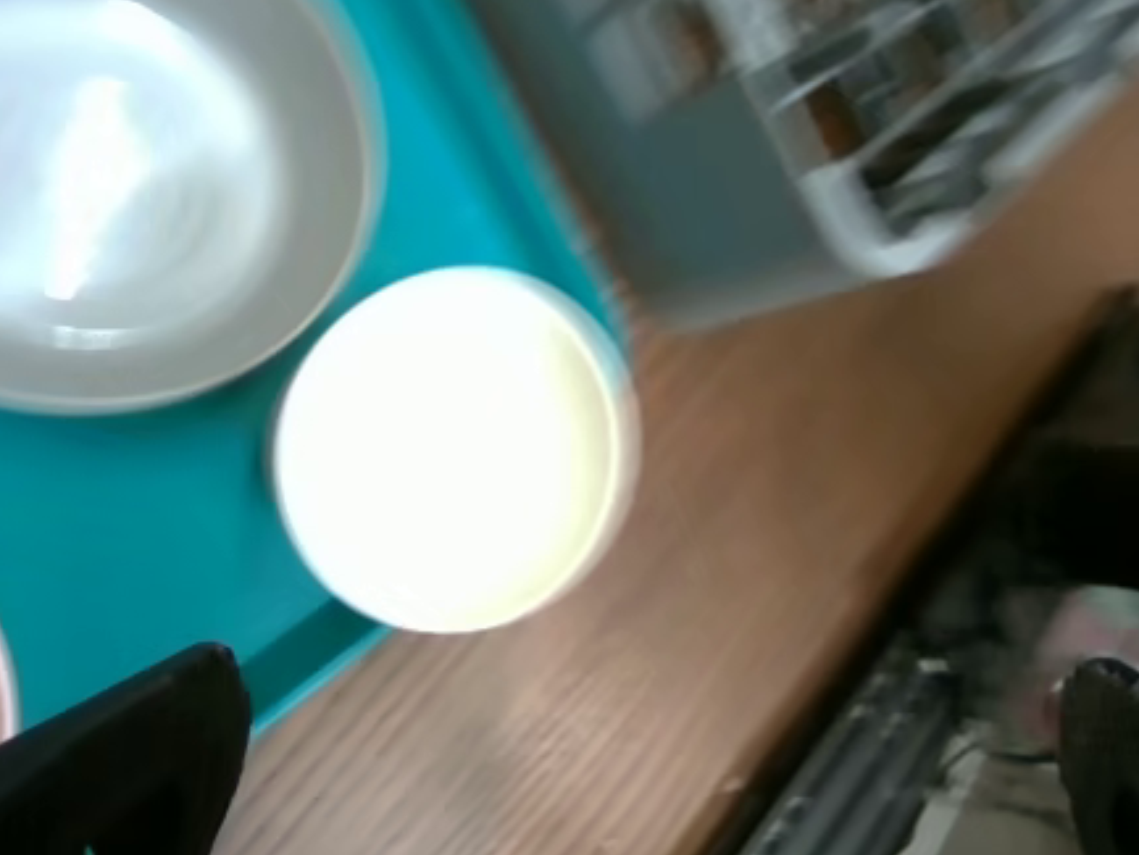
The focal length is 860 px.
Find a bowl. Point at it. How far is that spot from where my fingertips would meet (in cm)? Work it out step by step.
Where the fingertips would meet: pixel (649, 691), depth: about 9.5 cm
Bowl: pixel (453, 451), depth: about 18.3 cm
Ahead = object depth - fingertip depth = 18.3 - 9.5 = 8.8 cm
Right of the fingertips: about -4.3 cm
Down from the fingertips: about -2.0 cm
Distance = sqrt(ahead^2 + right^2 + down^2) = sqrt(8.8^2 + (-4.3)^2 + (-2.0)^2) = 10.0 cm
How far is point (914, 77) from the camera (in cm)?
36.0
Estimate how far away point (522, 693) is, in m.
0.279
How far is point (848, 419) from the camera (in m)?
0.360
